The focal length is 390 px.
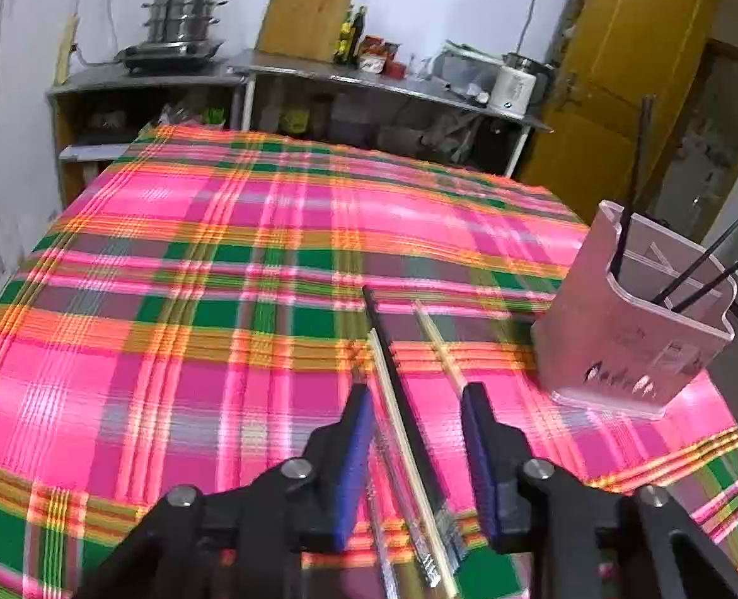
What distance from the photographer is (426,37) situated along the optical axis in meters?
1.37

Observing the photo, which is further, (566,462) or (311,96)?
(311,96)

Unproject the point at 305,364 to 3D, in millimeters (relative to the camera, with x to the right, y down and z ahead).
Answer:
(-44, 45, 266)

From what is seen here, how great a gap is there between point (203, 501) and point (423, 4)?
176.5cm

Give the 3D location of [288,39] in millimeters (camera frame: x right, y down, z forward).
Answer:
(-347, -1018, 1262)

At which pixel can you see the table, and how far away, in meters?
[169,303], 0.277 meters

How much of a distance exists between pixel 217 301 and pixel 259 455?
13.3 centimetres

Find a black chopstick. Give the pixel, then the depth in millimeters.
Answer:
[399,385], 266 millimeters

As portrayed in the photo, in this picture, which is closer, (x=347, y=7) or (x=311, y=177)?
(x=311, y=177)

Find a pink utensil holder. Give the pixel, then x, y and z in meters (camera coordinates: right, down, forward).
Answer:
[635,328], at (0.188, 0.022, 0.228)

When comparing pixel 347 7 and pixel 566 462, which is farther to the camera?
pixel 347 7

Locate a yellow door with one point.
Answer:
(622,70)

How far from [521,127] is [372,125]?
610 mm

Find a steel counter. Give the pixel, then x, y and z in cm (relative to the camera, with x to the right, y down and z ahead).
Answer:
(358, 79), at (-5.2, -72.1, 113.4)

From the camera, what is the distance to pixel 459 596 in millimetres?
160

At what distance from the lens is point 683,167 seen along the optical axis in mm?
2579

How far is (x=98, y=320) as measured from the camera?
0.805 feet

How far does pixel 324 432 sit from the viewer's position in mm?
96

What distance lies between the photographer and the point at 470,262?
0.41m

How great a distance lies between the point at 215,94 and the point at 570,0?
1.64 meters

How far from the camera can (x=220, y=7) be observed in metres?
1.15

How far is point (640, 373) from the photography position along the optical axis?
0.26 m
